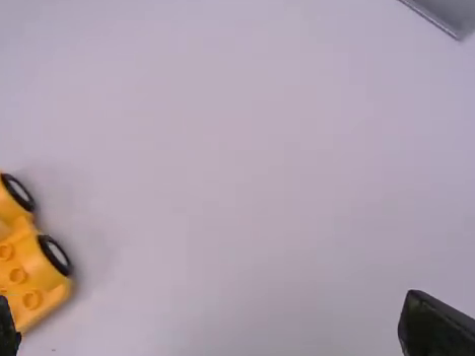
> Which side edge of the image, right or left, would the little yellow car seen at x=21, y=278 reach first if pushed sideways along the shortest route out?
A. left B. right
A
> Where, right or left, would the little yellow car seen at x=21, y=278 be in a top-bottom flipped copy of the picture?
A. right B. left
B
